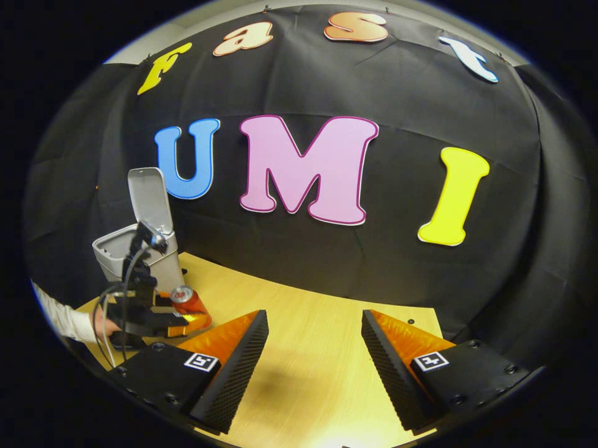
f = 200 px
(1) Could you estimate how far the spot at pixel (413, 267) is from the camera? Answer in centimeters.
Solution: Roughly 53 centimeters.
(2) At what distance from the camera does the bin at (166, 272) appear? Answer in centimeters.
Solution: 45 centimeters.
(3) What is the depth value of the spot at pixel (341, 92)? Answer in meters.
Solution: The camera is 0.40 meters from the spot at pixel (341, 92).
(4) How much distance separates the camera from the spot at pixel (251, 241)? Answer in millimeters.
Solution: Looks like 657 millimeters.
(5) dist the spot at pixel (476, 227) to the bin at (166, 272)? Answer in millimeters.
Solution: Around 908 millimeters, point to point.
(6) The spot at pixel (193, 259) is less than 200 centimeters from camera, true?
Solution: yes
